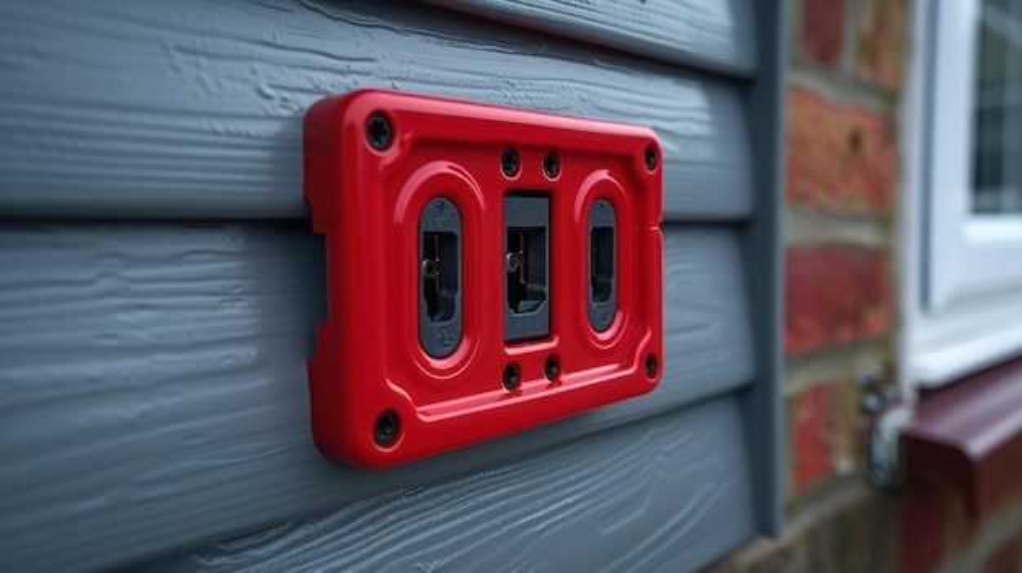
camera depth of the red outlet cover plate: 39.5 centimeters.
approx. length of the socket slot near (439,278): 5.5 centimeters.
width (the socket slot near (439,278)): 1.4 centimeters.
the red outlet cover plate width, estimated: 15.0 centimeters.
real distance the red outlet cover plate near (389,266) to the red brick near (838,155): 36.4 centimeters.
